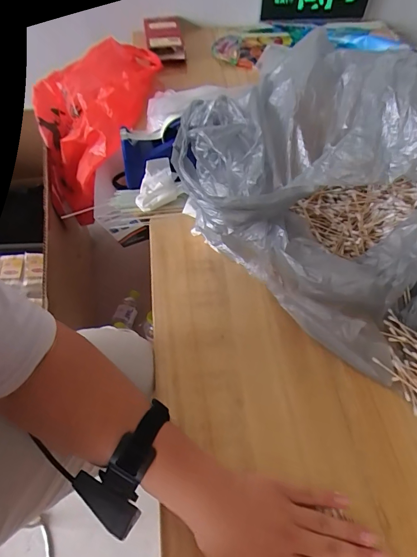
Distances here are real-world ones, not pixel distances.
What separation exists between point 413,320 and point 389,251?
0.330 ft

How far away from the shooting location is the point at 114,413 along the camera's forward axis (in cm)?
38.7

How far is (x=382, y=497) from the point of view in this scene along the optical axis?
0.401 m

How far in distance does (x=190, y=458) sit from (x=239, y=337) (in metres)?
0.191

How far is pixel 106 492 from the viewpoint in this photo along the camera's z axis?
1.142 ft

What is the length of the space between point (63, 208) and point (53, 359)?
1.655 ft

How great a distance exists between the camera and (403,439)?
1.424 feet

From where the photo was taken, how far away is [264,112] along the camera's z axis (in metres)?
0.549

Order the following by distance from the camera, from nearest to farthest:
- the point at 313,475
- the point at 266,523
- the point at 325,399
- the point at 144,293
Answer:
the point at 266,523, the point at 313,475, the point at 325,399, the point at 144,293

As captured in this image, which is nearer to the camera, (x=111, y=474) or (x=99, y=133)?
(x=111, y=474)

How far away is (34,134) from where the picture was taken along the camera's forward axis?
854 millimetres

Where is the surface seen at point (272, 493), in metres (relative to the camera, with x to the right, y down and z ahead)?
(0.064, 0.217, 0.364)

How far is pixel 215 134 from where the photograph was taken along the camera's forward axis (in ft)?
1.653

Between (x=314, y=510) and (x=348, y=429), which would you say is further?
(x=348, y=429)

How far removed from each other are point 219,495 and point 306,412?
154mm

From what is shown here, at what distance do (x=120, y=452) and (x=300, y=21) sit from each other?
1.002m

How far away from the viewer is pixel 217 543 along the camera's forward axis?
0.340m

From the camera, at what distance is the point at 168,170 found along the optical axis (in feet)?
2.146

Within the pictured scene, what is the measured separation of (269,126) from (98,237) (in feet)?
2.830

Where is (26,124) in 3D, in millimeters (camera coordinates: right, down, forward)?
(-424, -359, 842)

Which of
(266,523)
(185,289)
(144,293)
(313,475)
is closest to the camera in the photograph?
(266,523)

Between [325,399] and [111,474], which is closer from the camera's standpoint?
[111,474]

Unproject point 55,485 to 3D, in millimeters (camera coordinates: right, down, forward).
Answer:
(-181, 245, 428)
